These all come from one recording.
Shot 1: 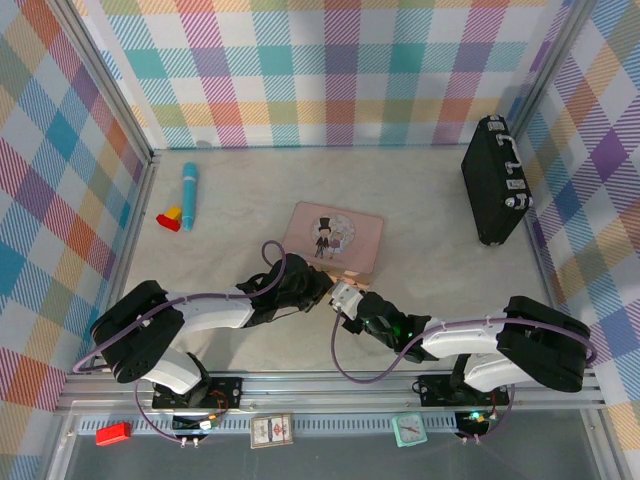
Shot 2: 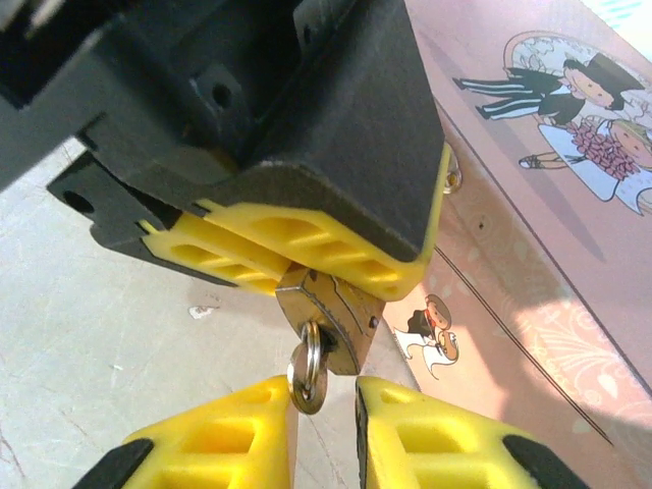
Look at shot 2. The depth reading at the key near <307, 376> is 0.087m.
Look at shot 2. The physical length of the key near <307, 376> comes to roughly 0.019m.
